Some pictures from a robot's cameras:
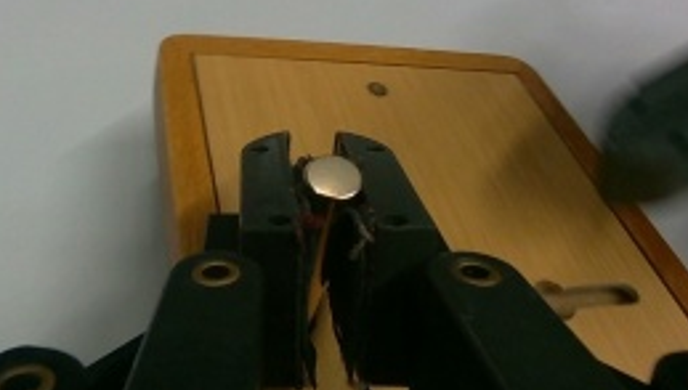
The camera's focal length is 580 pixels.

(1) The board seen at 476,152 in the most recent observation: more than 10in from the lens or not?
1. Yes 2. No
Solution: 2. No
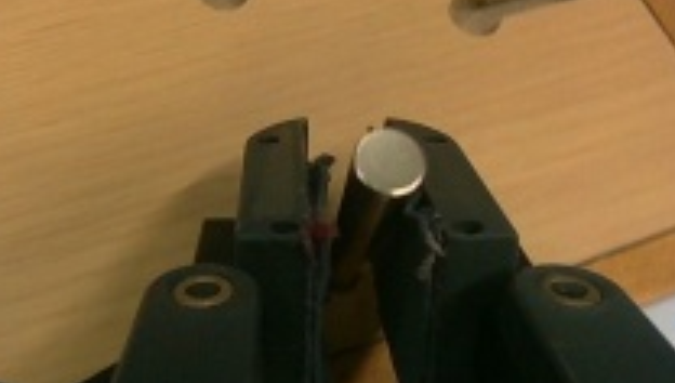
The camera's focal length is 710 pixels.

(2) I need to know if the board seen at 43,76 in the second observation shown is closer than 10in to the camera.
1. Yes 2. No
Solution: 1. Yes
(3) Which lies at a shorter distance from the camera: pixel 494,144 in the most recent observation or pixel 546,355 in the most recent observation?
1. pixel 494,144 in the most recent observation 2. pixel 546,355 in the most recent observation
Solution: 2. pixel 546,355 in the most recent observation
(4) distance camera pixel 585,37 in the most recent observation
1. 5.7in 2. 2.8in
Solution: 1. 5.7in
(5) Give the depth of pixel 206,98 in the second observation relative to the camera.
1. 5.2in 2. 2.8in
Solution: 1. 5.2in
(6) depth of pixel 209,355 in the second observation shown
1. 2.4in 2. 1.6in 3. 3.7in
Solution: 1. 2.4in
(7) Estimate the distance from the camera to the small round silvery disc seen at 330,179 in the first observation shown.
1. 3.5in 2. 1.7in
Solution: 1. 3.5in
